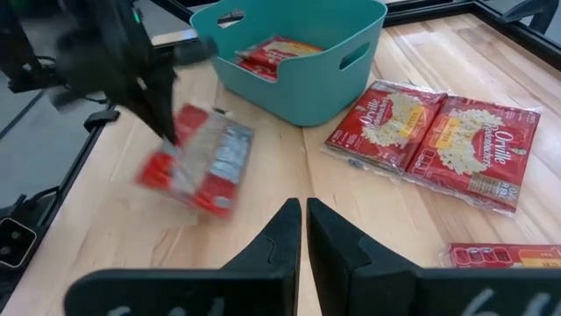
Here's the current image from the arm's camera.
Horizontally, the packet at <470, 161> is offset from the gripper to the right.
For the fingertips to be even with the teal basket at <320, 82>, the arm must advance 258 mm.
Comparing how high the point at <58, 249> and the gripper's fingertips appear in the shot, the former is lower.
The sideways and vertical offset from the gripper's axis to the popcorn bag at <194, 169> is 106 mm left and 66 mm down.
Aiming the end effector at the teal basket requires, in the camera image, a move up.
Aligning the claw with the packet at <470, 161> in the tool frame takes 199 mm right and 53 mm down.
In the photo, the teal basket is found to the right of the gripper.
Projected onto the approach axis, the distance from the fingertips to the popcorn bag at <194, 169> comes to 199 mm.
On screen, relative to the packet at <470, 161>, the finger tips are lower.
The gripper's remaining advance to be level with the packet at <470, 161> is 193 mm.
